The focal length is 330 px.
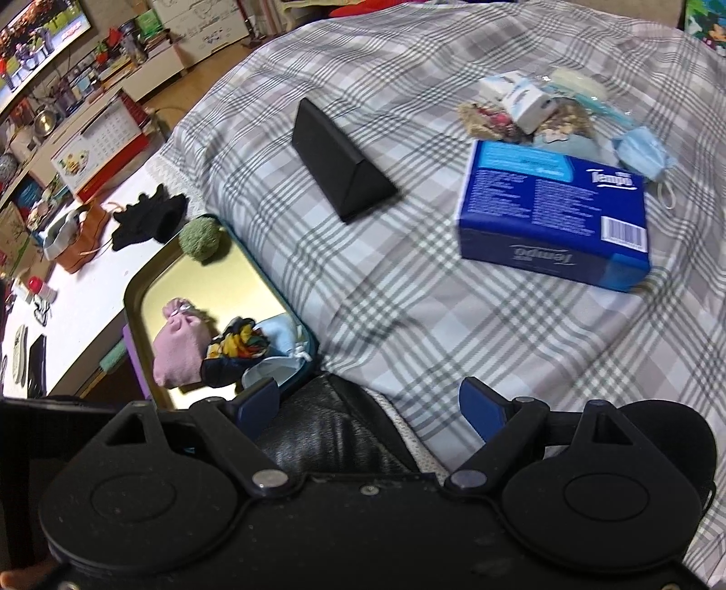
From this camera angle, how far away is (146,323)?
418 mm

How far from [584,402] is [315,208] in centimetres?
31.6

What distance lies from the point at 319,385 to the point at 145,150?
0.810m

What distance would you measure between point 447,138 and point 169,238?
1.528ft

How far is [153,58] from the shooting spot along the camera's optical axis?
62.28 inches

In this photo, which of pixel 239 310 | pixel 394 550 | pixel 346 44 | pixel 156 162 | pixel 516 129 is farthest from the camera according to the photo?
pixel 156 162

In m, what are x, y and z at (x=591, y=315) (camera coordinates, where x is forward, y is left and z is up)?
(0.231, -0.176, -0.013)

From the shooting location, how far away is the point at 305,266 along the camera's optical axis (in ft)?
1.096

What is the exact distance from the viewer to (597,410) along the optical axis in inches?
2.94

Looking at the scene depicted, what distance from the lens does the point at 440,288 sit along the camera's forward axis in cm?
27.9

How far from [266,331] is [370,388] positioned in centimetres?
13.2

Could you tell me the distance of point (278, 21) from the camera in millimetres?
1701

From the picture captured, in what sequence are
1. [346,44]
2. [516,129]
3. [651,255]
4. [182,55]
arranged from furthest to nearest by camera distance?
[182,55]
[346,44]
[516,129]
[651,255]

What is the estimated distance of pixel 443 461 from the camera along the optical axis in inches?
9.89

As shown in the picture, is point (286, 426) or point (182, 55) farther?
point (182, 55)

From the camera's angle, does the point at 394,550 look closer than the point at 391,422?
Yes

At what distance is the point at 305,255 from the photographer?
0.333 m

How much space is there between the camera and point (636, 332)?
21.6 cm

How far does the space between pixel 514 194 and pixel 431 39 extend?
16.20 inches

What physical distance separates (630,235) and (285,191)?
0.350 meters

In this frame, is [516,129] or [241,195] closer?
[516,129]

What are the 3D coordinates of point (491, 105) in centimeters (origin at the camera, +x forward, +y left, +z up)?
(37.1, -15.7, 25.3)

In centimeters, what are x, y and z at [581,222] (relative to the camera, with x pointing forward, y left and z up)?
(20.3, -14.9, 5.4)
